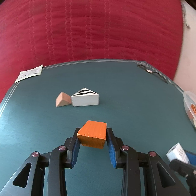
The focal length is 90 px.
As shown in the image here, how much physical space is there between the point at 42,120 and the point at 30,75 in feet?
0.95

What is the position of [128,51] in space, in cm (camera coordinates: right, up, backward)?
(18.8, 29.0, -49.8)

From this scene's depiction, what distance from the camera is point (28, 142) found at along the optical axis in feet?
0.42

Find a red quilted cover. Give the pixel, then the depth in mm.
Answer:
(79,33), 387 mm

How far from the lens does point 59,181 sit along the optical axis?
36 mm

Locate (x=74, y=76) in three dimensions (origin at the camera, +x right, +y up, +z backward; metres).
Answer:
(-0.083, 0.077, -0.319)

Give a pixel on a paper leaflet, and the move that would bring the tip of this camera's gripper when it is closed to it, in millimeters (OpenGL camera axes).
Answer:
[30,73], offset (-315, 170, -220)

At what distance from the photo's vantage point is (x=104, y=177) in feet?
0.32

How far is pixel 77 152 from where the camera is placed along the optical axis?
7.9 centimetres

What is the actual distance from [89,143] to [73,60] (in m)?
0.47

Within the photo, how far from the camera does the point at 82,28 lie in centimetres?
37.4

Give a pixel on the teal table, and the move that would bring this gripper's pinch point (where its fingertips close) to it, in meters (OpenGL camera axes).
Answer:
(124, 93), offset (0.078, 0.058, -0.126)

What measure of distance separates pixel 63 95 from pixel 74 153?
0.530 ft

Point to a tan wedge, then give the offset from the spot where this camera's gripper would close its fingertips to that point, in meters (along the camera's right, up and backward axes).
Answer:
[62, 101], offset (-0.074, 0.039, -0.071)

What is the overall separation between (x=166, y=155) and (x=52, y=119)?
0.791ft

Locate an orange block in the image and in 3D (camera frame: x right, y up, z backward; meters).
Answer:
[92,133], at (-0.005, -0.037, -0.091)

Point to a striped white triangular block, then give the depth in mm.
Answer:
(86, 99), 198 mm

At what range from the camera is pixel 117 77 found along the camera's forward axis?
1.057 feet

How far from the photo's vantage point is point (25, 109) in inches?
7.48

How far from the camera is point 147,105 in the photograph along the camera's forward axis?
0.22m

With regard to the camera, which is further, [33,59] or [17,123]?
[33,59]

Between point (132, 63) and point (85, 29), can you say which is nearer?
point (85, 29)

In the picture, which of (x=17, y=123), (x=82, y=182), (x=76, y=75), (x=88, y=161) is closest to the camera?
(x=82, y=182)
